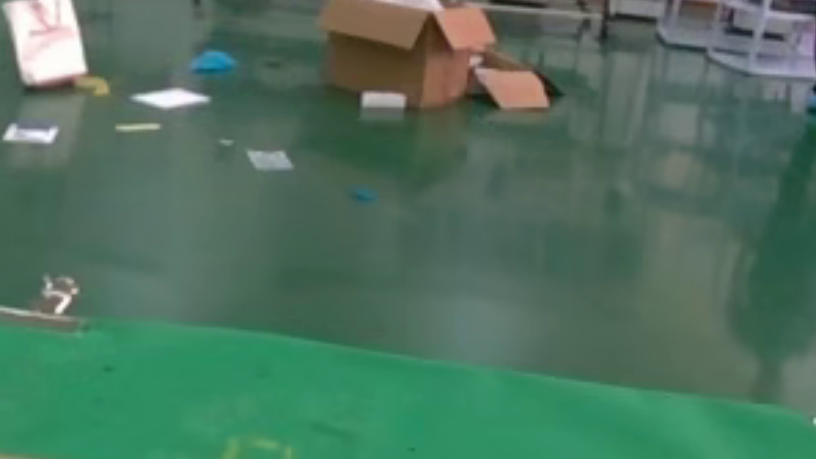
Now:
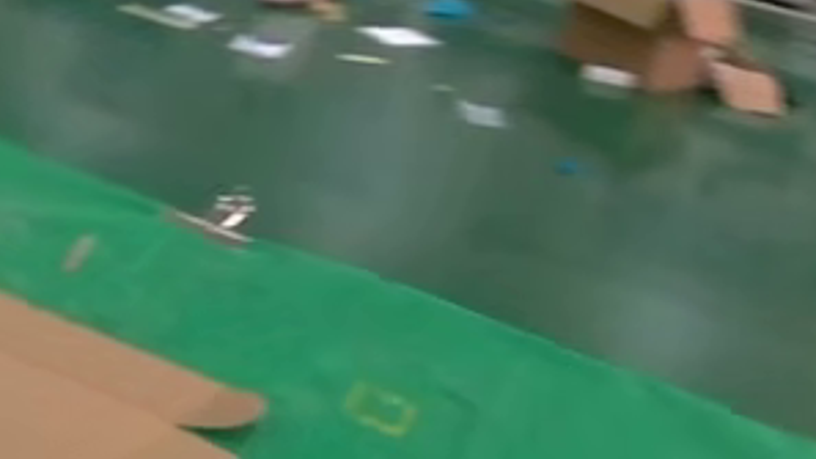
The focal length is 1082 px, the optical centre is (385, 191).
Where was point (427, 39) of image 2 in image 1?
[199, 97]
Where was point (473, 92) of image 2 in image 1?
[254, 139]
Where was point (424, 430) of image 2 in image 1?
out of view
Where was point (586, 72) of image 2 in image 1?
[361, 100]
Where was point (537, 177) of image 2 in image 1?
[336, 210]
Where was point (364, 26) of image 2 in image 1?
[134, 94]
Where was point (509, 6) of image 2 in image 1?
[273, 50]
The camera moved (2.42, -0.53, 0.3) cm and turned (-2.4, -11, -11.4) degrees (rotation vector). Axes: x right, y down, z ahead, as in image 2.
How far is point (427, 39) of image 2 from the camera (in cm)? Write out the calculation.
Same point in image 1: (199, 97)
Lens distortion: small
Without the rotation = (199, 97) rotated by (2.4, 11, 11.4) degrees = (433, 39)
Disparity in x = 433 - 427 = 6 px, too small to triangulate
Estimated depth ≈ 441.0 cm
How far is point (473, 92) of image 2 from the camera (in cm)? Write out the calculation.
Same point in image 1: (254, 139)
Lens distortion: small
Without the rotation = (254, 139) rotated by (2.4, 11, 11.4) degrees = (478, 90)
Disparity in x = 478 - 473 = 5 px, too small to triangulate
Estimated depth ≈ 392.1 cm
